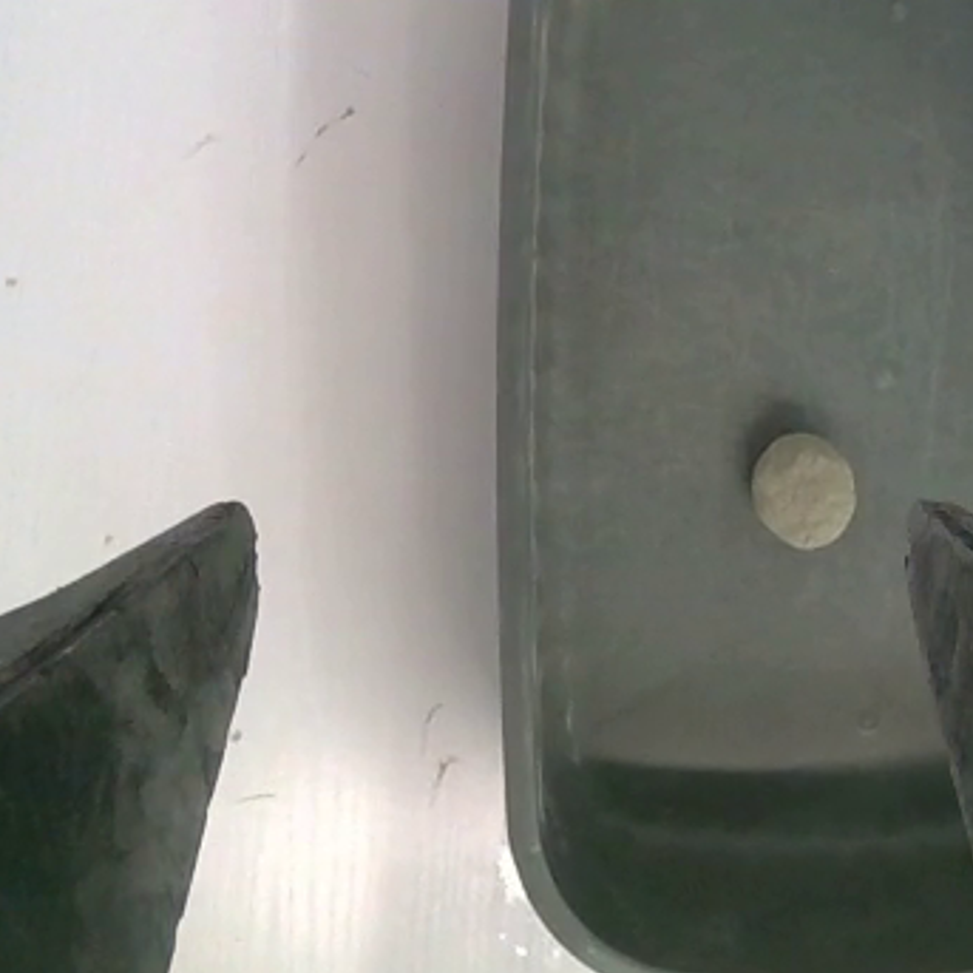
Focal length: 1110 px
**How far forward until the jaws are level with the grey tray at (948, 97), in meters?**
0.220 meters

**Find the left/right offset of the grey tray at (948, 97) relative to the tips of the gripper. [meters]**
Right 0.118 meters

